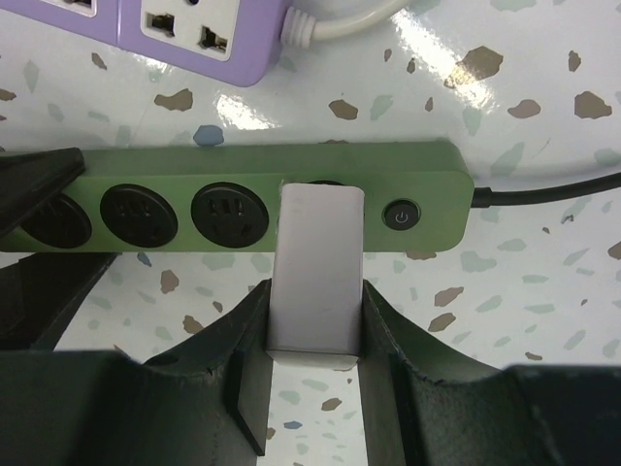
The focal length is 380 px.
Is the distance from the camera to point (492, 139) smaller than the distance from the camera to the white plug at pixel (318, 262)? No
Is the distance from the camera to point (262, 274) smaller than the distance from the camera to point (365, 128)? No
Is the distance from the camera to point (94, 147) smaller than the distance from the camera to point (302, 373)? Yes
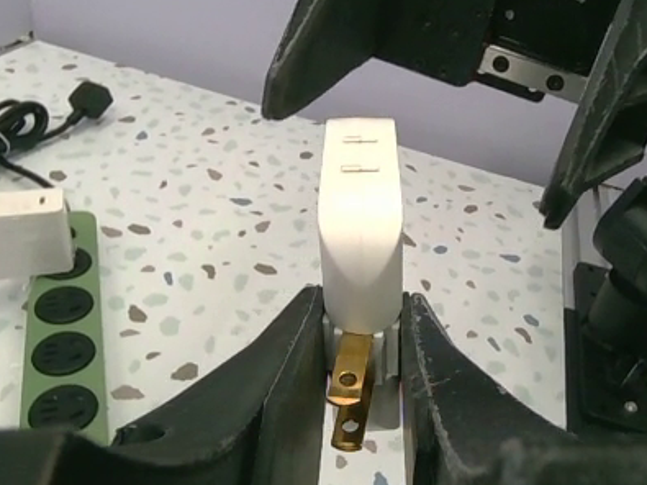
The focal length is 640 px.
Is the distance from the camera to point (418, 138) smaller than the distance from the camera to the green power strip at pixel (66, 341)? No
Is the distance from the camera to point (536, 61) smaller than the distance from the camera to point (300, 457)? No
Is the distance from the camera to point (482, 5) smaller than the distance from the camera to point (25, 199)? Yes
